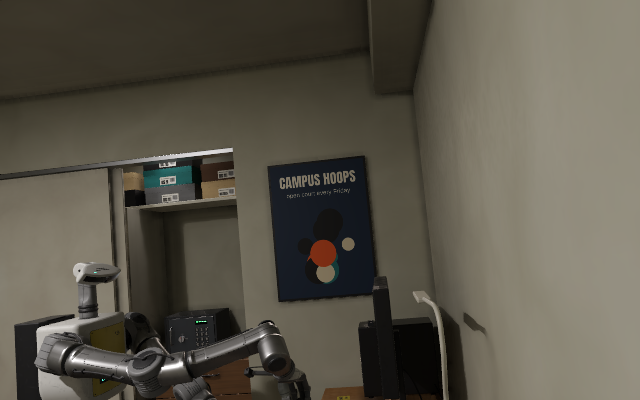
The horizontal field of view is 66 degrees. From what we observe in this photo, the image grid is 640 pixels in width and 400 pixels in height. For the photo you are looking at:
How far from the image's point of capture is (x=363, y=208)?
2.581 metres

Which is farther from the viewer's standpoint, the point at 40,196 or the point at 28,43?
the point at 40,196

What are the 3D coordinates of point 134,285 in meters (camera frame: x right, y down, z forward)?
(-1.130, 0.521, 3.019)

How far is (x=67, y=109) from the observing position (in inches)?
112.22

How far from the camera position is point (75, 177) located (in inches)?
111.41

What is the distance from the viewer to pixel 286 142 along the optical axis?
105.44 inches

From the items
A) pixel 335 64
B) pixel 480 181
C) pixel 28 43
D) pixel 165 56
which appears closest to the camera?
pixel 480 181

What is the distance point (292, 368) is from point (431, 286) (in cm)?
134.5

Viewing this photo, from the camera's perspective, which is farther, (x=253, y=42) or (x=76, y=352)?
(x=253, y=42)

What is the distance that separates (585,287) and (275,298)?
2.109 metres

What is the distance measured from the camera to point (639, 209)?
480 mm

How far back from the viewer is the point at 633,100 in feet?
1.544

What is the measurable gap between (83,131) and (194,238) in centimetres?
103.7

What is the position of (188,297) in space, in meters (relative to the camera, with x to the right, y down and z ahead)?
(-0.914, 0.678, 3.445)

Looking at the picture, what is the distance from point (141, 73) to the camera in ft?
8.848

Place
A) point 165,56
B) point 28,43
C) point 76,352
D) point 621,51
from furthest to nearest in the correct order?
point 165,56 → point 28,43 → point 76,352 → point 621,51

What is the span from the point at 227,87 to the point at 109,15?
2.626 ft

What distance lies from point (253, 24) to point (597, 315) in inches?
78.32

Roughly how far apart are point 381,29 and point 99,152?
1.804 metres

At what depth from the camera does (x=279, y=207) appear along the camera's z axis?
2.635 meters

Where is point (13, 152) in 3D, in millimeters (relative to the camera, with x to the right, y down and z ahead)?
(-1775, -275, 2870)

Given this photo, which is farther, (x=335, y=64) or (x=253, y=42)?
(x=335, y=64)

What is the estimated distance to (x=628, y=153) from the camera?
49.0 centimetres
